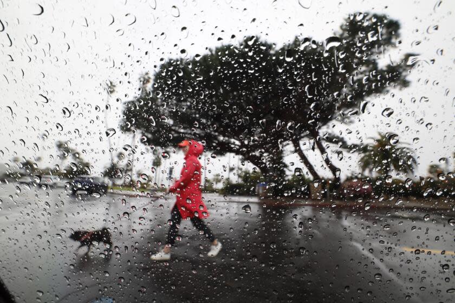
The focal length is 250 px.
Operator: What's the camera depth reading for the person in red raincoat?
Robot: ~3.40 m
